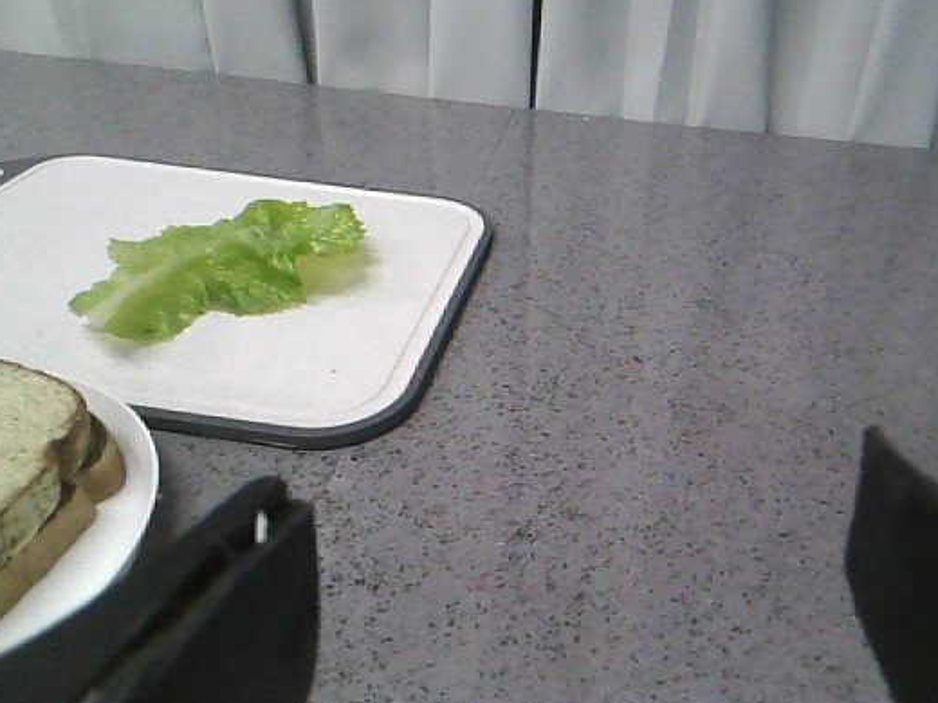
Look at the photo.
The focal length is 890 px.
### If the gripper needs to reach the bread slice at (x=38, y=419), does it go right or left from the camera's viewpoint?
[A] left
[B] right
A

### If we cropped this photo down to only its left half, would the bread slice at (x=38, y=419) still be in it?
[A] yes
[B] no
A

